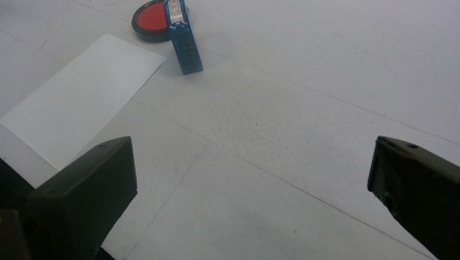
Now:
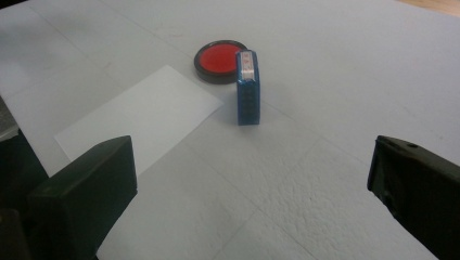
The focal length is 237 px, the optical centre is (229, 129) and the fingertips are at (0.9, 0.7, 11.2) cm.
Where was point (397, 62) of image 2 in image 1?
out of view
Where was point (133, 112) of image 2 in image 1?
[79, 83]
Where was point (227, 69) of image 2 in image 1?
[164, 26]
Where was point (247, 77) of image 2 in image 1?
[176, 21]
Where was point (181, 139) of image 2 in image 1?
[130, 97]
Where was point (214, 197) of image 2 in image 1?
[168, 141]
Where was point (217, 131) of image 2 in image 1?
[164, 84]
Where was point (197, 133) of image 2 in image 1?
[145, 89]
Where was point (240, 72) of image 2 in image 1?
[169, 18]
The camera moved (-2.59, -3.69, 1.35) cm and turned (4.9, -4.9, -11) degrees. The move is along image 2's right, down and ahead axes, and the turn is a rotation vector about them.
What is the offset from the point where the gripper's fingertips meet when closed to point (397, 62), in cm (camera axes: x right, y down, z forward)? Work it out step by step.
In image 1: out of view, so can't triangulate
Depth by eye ≈ 27.8 cm
Right of the camera ≈ 20.0 cm
Down from the camera ≈ -8.0 cm
From the fingertips = (right, down, depth) - fingertips = (20.0, -8.0, 27.8) - (0.9, 0.7, 11.2) = (19.1, -8.7, 16.6) cm
Would closing now pinch that exact spot? no
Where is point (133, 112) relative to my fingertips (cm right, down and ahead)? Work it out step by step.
In image 1: (79, 83)
Lens distortion: small
Without the rotation = (79, 83) rotated by (-4.9, 4.9, 11) degrees = (117, 81)
Parallax in y = 81 - 112 = -31 px
Pixels from centre = 81 - 129 = -48 px
Depth = (focal length × move down - pixels from centre × move ahead) / parallax = (237 × (-3.69) - (-48) × 1.35) / (-31) = (-874.53 - (-64.8)) / (-31) = -809.73 / (-31) = 26.1 cm
Right of the camera = (x - centre x) × depth / focal length = (133 - 229) × 26.1 / 237 = -10.6 cm
Down from the camera = (y - centre y) × depth / focal length = (112 - 129) × 26.1 / 237 = -1.9 cm
From the fingertips = (right, down, depth) - fingertips = (-10.6, -1.9, 26.1) - (0.9, 0.7, 11.2) = (-11.5, -2.6, 14.9) cm
Would closing now pinch that exact spot? no
